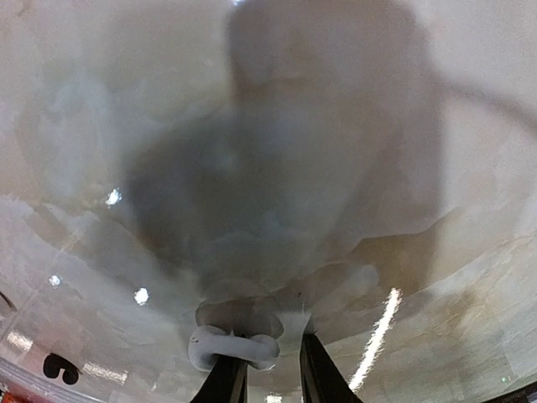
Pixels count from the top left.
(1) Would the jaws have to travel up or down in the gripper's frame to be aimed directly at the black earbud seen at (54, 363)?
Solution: down
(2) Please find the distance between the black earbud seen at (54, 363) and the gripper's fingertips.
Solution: 15.9 cm
